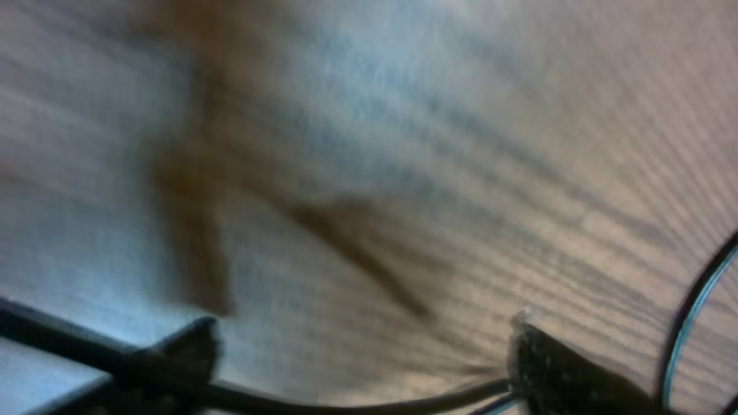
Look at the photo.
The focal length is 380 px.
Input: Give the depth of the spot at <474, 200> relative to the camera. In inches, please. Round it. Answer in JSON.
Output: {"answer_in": 5}
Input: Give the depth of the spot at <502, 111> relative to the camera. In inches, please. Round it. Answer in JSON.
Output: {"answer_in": 4}
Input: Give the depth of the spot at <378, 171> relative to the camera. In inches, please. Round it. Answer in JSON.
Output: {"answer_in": 4}
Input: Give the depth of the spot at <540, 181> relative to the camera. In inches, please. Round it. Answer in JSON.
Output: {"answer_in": 5}
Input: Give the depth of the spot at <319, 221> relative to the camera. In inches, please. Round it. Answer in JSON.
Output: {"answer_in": 4}
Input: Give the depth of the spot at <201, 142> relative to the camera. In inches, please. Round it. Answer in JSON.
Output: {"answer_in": 4}
